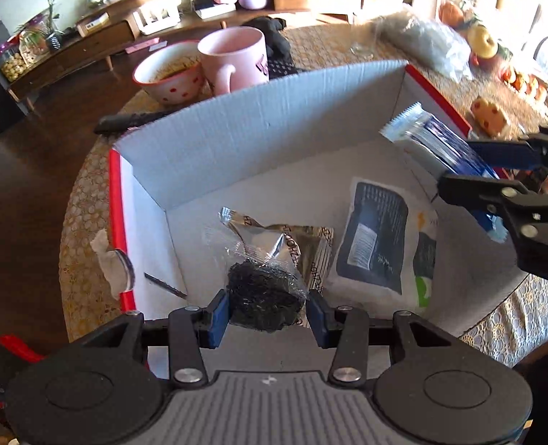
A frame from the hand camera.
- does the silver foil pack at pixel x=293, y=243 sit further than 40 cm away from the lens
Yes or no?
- No.
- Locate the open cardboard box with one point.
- x=235, y=142
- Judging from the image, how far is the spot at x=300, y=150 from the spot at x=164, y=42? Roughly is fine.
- ~179 cm.
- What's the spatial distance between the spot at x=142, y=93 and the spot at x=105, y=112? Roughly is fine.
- ~114 cm.
